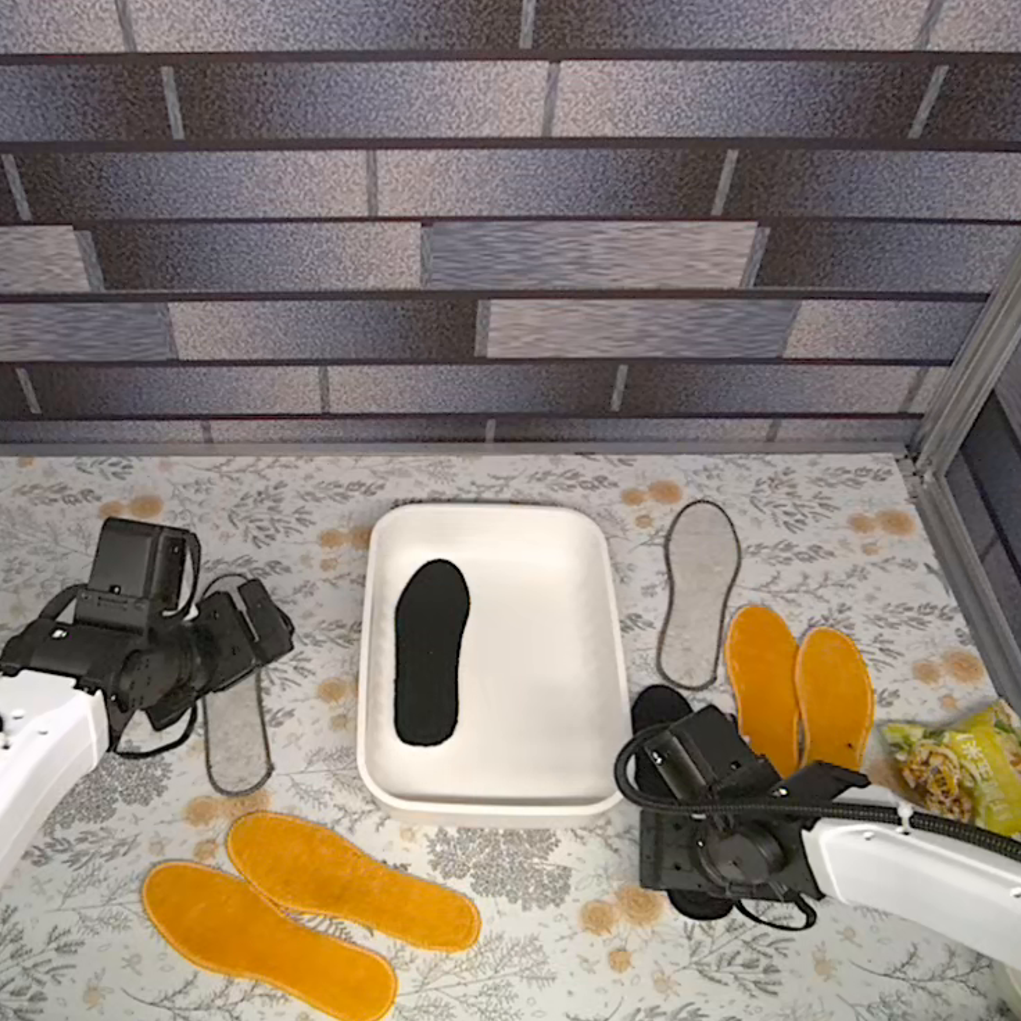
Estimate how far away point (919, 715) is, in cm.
100.7
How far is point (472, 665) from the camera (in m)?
1.04
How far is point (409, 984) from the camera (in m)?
0.84
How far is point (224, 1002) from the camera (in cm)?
83.5
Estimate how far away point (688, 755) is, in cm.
73.7
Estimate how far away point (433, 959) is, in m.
0.85
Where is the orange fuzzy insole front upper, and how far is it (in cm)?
(293, 864), 90.1 cm
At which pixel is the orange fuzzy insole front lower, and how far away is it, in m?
(207, 917), 0.872 m
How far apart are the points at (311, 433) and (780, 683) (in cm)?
62.1
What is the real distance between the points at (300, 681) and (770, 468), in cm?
63.0
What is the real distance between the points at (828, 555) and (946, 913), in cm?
64.8
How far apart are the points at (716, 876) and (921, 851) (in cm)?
22.5
